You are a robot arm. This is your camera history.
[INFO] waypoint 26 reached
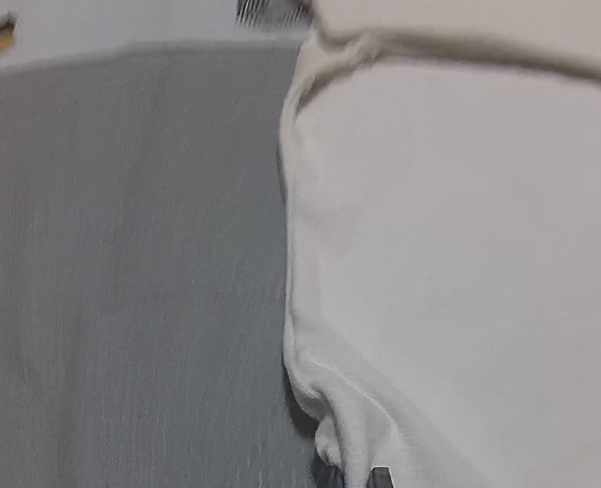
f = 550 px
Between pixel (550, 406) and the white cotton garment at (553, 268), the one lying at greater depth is the white cotton garment at (553, 268).
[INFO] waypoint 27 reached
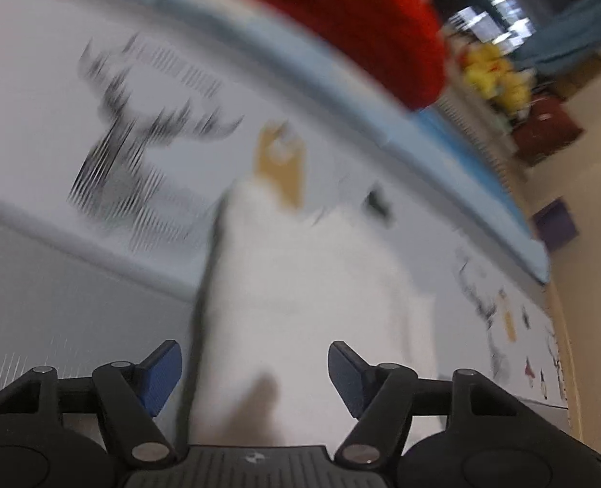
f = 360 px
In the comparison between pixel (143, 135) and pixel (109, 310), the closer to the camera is pixel (109, 310).
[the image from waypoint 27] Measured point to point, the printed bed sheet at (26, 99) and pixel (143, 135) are 0.111 m apart.
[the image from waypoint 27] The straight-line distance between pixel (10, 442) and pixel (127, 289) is 0.171 m.
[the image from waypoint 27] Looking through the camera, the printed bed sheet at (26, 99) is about 0.211 m away.
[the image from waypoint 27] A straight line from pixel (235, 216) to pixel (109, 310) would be 0.129 m long.
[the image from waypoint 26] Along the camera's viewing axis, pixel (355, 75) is 0.326 m out.
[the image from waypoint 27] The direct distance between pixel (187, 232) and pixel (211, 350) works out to 0.095 m.
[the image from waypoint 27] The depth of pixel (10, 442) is 0.044 m.
